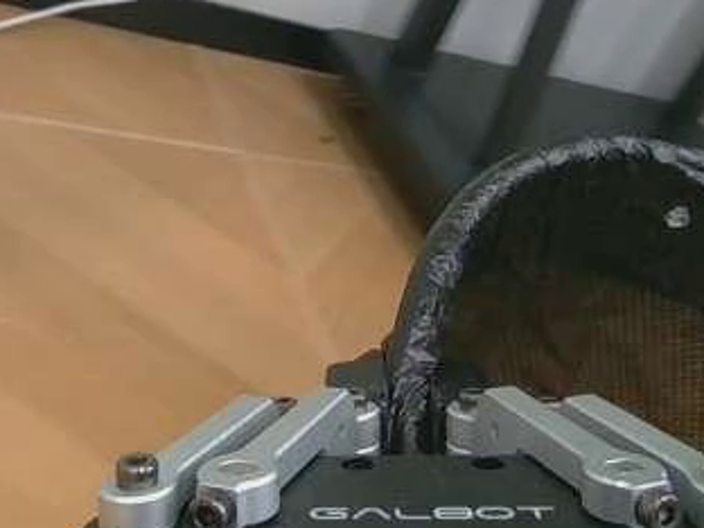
How far off is the point at (x=639, y=50) from the point at (x=314, y=240)?
(A) 33.9 cm
(B) 64.9 cm
Answer: (B) 64.9 cm
Need depth of the point at (x=617, y=497) from the camera.
(A) 13.0 cm
(B) 55.9 cm
(C) 6.3 cm
(D) 26.9 cm
Answer: (A) 13.0 cm
How far back from the lens is the point at (x=66, y=86)?
(A) 85.7 cm
(B) 59.6 cm
Answer: (B) 59.6 cm
Depth to the point at (x=314, y=240), please.
(A) 262.3 cm
(B) 125.5 cm
(C) 60.1 cm
Answer: (C) 60.1 cm
Say the depth of the point at (x=639, y=50).
(A) 26.1 cm
(B) 51.8 cm
(C) 102.8 cm
Answer: (C) 102.8 cm
How far is the point at (x=617, y=497) to the point at (x=474, y=48)?
(A) 178.8 cm
(B) 85.9 cm
Answer: (B) 85.9 cm
